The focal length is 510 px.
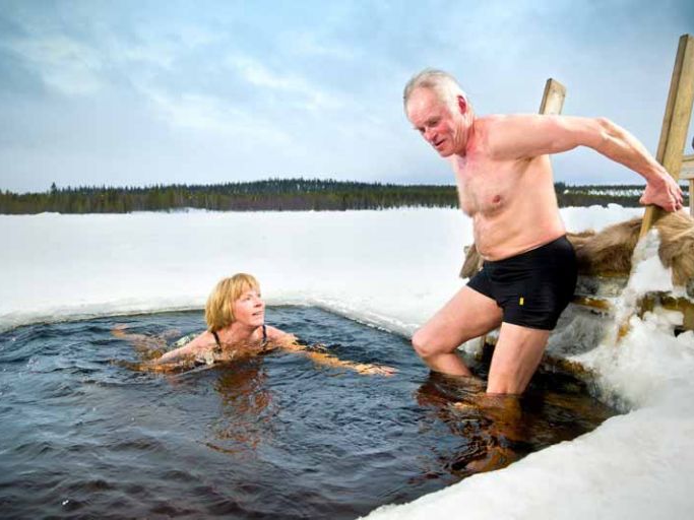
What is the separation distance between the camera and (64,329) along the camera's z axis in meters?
5.61

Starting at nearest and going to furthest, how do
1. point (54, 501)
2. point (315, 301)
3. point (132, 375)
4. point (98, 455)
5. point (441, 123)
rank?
point (54, 501) → point (98, 455) → point (441, 123) → point (132, 375) → point (315, 301)

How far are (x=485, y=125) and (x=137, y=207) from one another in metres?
33.8

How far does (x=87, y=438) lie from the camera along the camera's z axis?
2.82m

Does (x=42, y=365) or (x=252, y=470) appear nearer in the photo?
(x=252, y=470)

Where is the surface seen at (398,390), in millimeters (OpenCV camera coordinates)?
(366, 922, 3601)

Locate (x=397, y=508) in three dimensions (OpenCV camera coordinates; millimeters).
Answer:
(178, 870, 1787)

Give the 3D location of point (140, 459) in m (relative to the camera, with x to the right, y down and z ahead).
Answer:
(-1.02, 0.99, 2.54)

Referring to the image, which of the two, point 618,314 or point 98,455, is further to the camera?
point 618,314

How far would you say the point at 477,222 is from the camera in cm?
340

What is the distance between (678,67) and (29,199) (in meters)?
34.9

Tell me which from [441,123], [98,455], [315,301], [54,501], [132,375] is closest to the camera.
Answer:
[54,501]

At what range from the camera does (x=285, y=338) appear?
490 centimetres

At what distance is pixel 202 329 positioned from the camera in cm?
590

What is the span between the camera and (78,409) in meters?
3.29

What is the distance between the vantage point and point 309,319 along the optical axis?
6.19m

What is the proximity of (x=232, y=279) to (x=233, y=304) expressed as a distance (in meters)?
0.24

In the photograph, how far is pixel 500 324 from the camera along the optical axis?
3.70m

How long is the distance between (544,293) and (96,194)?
37.2 metres

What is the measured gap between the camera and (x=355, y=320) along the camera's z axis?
600cm

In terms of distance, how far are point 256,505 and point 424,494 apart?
0.70m

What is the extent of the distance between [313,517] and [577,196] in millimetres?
33908

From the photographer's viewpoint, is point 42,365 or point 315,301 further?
point 315,301
